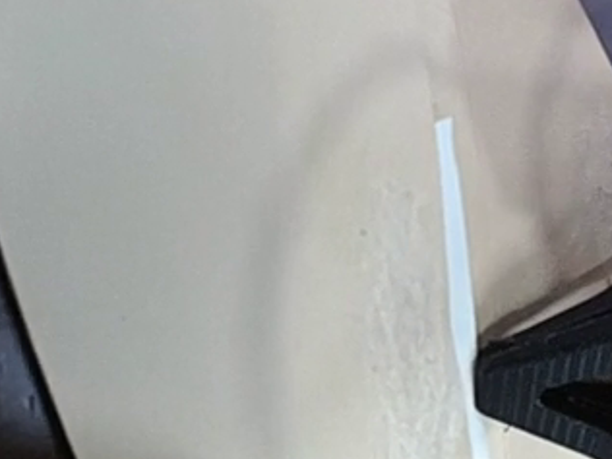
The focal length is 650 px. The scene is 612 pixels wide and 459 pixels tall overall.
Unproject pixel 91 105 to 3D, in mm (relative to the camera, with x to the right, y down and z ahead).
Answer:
(-29, -17, 84)

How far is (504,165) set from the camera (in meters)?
0.157

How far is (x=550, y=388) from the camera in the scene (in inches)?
5.85

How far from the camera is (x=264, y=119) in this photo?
0.340ft

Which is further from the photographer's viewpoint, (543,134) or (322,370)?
(543,134)

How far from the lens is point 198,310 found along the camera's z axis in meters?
0.097

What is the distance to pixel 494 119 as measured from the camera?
0.154 meters

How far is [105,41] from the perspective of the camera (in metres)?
0.084

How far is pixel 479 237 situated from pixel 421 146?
30mm

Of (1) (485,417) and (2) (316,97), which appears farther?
(1) (485,417)

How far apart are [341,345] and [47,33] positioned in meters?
0.074

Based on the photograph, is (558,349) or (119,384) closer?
(119,384)

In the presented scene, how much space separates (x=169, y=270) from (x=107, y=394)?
0.020 meters

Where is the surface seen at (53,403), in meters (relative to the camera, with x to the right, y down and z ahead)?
(-0.035, 0.025, 0.084)

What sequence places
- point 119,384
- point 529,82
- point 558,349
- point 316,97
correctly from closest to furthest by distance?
1. point 119,384
2. point 316,97
3. point 558,349
4. point 529,82

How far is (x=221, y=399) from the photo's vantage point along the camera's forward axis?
4.00 inches

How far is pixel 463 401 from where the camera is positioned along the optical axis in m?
0.149

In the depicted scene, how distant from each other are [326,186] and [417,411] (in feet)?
0.183

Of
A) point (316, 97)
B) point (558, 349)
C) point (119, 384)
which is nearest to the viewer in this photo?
point (119, 384)

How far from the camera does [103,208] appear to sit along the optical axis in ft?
0.283

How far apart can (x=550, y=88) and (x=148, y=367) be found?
0.451 ft

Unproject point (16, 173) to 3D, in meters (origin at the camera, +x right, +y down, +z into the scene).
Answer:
(-0.037, -0.007, 0.078)

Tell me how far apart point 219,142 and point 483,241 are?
7.8 centimetres
